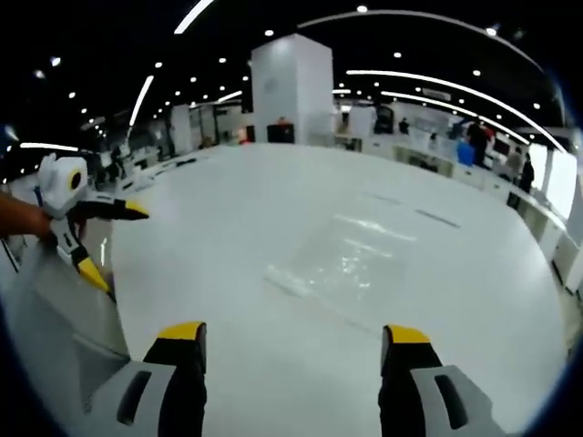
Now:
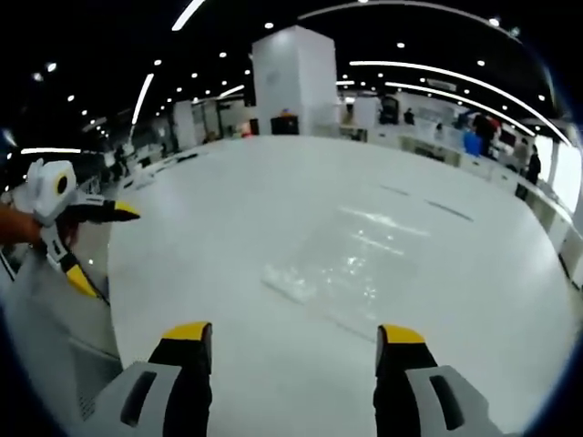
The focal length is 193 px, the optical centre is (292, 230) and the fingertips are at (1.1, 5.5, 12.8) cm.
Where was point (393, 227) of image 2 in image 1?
[385, 233]
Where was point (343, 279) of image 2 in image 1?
[339, 279]
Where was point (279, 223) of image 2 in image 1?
[278, 228]
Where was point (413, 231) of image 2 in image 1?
[404, 238]
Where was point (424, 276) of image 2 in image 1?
[414, 277]
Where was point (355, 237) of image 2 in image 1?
[348, 241]
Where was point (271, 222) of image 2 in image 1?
[270, 227]
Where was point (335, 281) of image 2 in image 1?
[332, 281]
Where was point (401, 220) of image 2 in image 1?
[393, 228]
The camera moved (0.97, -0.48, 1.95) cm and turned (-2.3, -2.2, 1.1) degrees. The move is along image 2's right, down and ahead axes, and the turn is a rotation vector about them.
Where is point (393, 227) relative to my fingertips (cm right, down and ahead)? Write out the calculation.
In image 1: (385, 233)
Lens distortion: small
With the camera's turn undone = (385, 233) rotated by (2.3, 2.2, -1.1) degrees = (394, 223)
Parallax in y = 223 − 227 = -4 px, too small to triangulate
Depth by eye ≈ 28.4 cm
Right of the camera ≈ 16.5 cm
Down from the camera ≈ -0.6 cm
Offset = (right, down, depth) − fingertips = (16.5, -0.6, 28.4) − (1.1, 5.5, 12.8) = (15.4, -6.1, 15.6) cm
Is that point where the fingertips would close? no
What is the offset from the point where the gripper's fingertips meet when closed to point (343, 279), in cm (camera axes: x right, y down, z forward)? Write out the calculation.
In image 1: (339, 279)
Lens distortion: small
With the camera's turn undone = (339, 279) rotated by (2.3, 2.2, -1.1) degrees = (347, 270)
Parallax in y = 270 − 279 = -9 px, too small to triangulate
Depth by eye ≈ 21.0 cm
Right of the camera ≈ 5.8 cm
Down from the camera ≈ 5.5 cm
Offset = (right, down, depth) − fingertips = (5.8, 5.5, 21.0) − (1.1, 5.5, 12.8) = (4.7, 0.0, 8.2) cm
Is that point where the fingertips would close? no
